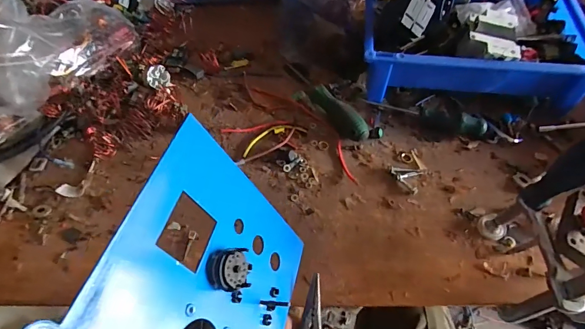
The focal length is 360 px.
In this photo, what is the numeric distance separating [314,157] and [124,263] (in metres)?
0.34

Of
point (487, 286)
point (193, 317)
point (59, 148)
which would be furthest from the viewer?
point (59, 148)

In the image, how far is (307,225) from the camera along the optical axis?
0.43 m

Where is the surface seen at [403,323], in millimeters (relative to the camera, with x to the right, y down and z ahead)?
(161, 232, 525)

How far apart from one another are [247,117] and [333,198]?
0.18 meters

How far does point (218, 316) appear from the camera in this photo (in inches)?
8.43

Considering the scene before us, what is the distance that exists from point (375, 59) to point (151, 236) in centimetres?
37.8

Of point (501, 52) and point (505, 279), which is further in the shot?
point (501, 52)

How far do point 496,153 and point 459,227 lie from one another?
0.13 metres

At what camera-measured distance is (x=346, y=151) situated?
0.48 m

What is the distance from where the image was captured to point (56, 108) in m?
0.45

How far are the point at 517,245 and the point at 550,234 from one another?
0.07 m

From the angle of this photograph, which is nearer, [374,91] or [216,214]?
[216,214]

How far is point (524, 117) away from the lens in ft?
1.64

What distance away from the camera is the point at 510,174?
0.46m

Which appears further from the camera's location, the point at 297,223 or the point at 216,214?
the point at 297,223

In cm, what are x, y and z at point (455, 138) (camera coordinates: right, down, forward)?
(22.4, -3.5, 49.6)

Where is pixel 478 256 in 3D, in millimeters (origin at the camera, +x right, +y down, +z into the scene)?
(209, 103, 403)

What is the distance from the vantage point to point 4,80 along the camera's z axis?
0.42 meters

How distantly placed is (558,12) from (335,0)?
333 mm

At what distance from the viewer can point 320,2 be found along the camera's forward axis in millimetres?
561

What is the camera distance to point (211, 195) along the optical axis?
22.6cm

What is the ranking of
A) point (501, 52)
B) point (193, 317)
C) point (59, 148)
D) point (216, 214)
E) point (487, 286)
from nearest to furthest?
point (193, 317), point (216, 214), point (487, 286), point (501, 52), point (59, 148)
